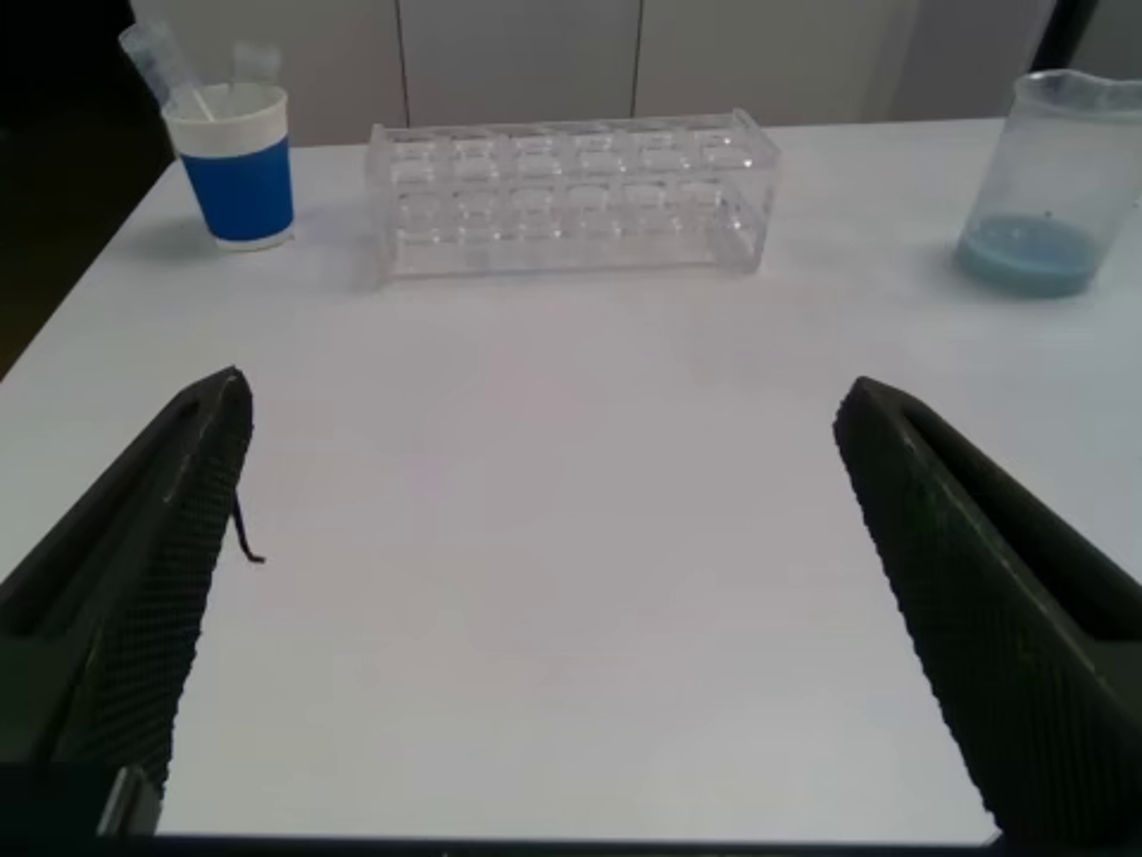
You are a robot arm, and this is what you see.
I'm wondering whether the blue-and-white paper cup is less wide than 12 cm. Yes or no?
yes
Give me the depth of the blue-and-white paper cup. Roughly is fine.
I'd say 47 cm.
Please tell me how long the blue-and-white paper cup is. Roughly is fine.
I'd guess 10 cm.
